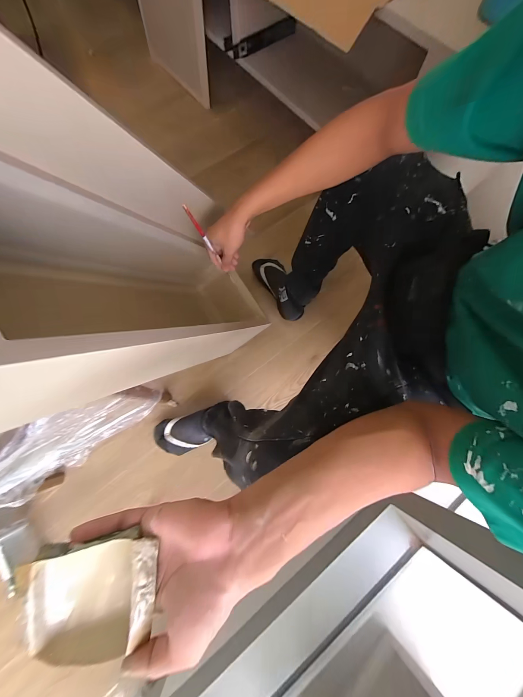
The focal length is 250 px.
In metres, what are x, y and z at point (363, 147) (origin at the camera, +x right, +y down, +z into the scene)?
(0.146, -0.288, 0.359)

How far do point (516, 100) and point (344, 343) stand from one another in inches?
11.53

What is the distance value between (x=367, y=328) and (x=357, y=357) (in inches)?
2.38

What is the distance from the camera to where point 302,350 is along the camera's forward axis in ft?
2.746

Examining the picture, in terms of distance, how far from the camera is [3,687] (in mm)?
639

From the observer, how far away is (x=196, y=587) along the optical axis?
0.584 feet

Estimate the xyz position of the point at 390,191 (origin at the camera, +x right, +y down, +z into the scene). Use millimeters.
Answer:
(266, -323, 516)

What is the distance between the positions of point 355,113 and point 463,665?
4.638 feet

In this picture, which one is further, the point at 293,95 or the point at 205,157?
the point at 205,157

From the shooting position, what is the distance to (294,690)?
0.512 metres

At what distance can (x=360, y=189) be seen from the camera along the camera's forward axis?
0.540m

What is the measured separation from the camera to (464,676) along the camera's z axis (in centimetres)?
72.0

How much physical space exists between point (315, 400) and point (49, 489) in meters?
0.863

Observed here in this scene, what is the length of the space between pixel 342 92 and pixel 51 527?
169.1 centimetres

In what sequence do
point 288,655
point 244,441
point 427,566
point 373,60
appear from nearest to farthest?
point 244,441
point 288,655
point 373,60
point 427,566

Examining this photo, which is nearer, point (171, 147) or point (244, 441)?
point (244, 441)

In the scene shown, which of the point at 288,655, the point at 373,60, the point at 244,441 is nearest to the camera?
the point at 244,441

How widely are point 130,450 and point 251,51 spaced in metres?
1.432

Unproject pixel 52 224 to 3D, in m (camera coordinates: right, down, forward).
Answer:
(-0.312, -0.186, 0.374)

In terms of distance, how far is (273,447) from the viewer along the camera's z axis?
298 mm

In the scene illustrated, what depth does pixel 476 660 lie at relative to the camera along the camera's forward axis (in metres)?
0.773

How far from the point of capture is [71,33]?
3.886ft

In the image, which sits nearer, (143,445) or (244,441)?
(244,441)
